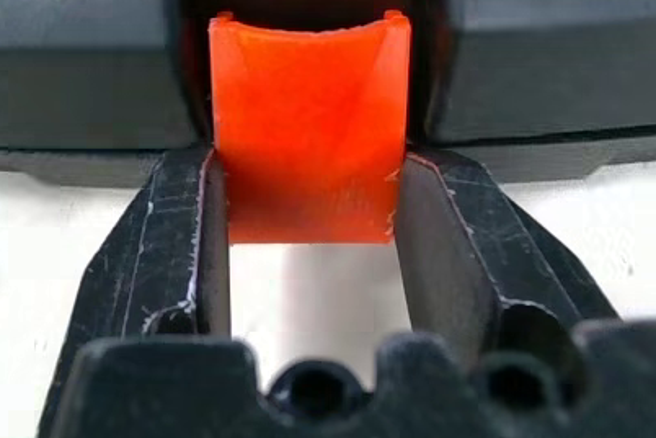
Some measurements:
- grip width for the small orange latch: 29 mm
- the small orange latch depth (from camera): 97 mm
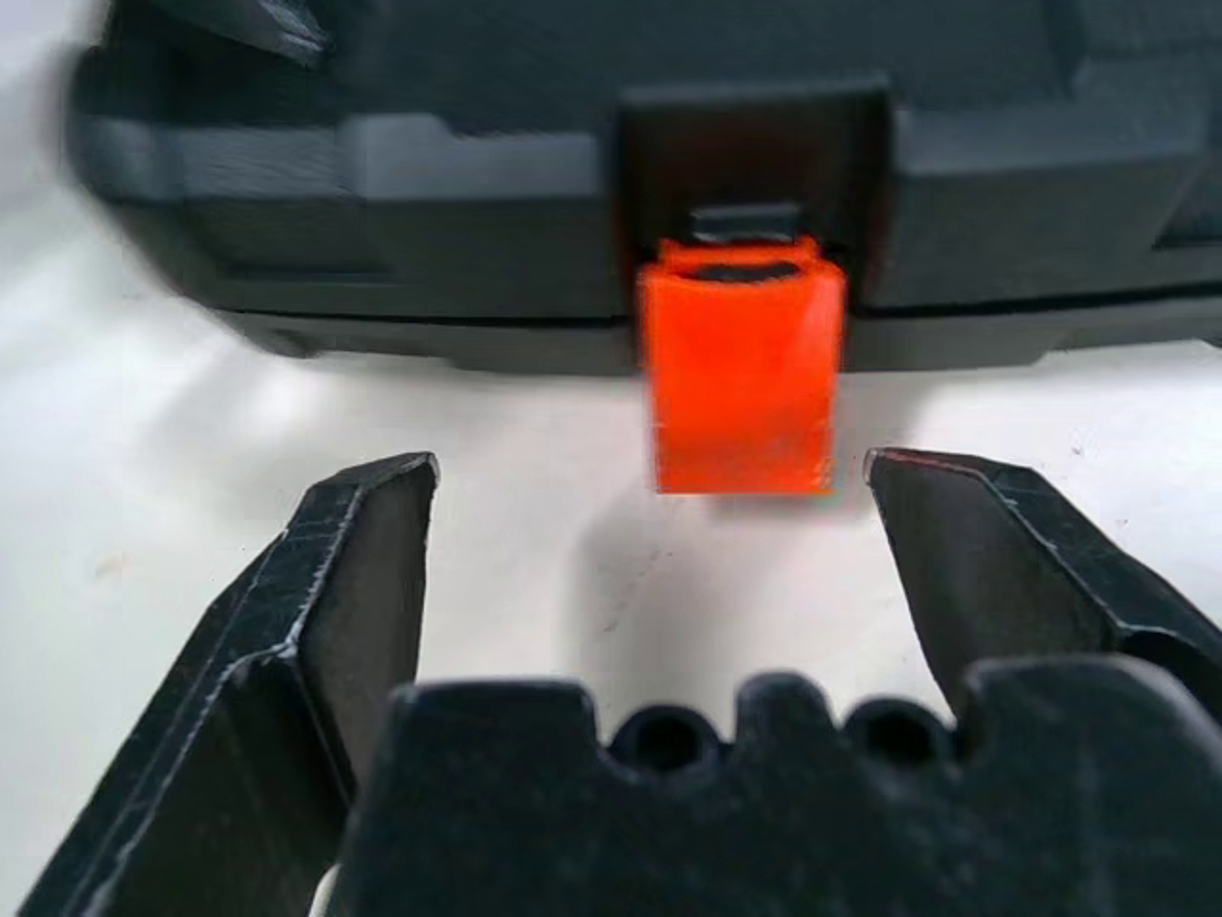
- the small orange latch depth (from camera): 104 mm
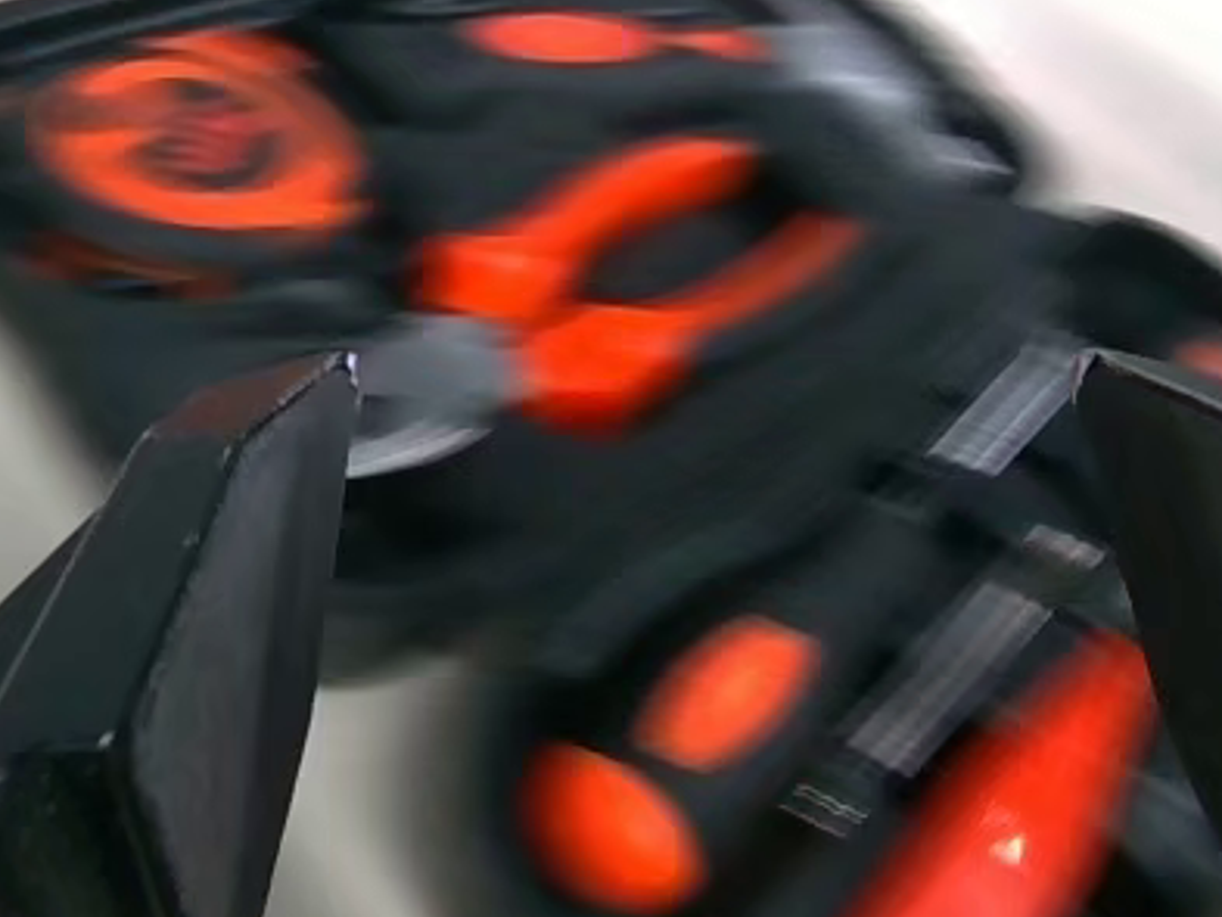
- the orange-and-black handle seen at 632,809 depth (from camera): 165 mm
